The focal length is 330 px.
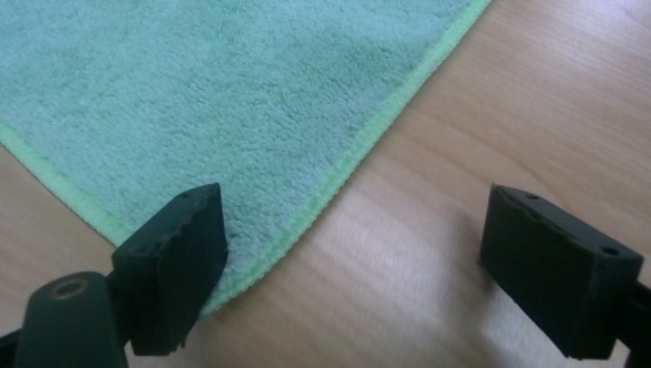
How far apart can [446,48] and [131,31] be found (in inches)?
4.86

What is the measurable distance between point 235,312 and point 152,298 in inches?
1.61

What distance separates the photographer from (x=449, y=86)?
0.423ft

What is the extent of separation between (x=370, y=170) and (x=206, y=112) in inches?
2.25

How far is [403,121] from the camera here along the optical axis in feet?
0.392

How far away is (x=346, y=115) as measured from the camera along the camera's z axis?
106 mm

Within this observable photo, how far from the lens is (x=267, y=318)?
0.097m

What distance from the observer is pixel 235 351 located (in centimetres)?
9.3

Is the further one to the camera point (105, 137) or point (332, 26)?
point (332, 26)

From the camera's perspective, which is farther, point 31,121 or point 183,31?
point 183,31

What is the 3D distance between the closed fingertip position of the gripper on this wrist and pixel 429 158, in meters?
0.032

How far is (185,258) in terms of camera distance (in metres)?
0.068

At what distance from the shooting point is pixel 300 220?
0.095m

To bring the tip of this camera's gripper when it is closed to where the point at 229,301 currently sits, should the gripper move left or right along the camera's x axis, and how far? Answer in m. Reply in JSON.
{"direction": "left", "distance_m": 0.036}

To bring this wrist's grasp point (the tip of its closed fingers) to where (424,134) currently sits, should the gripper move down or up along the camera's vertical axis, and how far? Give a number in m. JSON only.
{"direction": "up", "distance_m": 0.024}

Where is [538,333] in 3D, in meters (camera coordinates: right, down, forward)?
(0.061, 0.043, 0.095)

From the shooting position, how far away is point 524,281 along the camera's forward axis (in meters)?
0.074

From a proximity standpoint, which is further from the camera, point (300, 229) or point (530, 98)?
point (530, 98)

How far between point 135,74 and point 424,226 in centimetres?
11.2

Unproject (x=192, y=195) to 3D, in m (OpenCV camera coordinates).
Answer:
(-0.032, 0.003, 0.082)

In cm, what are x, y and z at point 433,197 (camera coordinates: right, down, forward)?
(3.6, 0.4, 11.1)

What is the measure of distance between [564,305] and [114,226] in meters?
0.116

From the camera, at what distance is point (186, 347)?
94 millimetres

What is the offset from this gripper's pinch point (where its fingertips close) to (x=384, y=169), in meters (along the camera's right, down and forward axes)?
(0.012, -0.011, 0.003)

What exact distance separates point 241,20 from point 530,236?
0.122m
